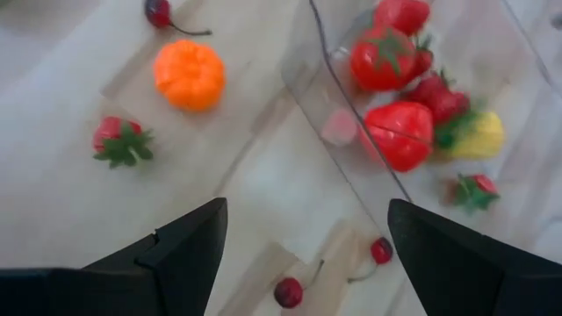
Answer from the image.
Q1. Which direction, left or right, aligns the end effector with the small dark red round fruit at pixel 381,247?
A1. right

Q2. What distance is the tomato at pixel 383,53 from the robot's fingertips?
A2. around 0.177 metres

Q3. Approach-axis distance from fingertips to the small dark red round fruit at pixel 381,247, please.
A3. around 0.113 metres

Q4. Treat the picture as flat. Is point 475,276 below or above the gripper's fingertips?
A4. below

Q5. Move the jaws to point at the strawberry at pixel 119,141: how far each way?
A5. left by 0.123 metres; up by 0.002 metres

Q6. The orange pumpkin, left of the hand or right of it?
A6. left

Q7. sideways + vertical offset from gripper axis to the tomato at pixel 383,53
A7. right by 0.071 metres; up by 0.059 metres

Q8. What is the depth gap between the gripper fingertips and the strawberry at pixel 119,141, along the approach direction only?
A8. around 0.090 metres

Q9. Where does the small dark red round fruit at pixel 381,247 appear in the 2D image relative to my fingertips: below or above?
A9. below

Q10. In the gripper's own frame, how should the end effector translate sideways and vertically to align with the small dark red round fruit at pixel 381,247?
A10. right by 0.076 metres; down by 0.102 metres

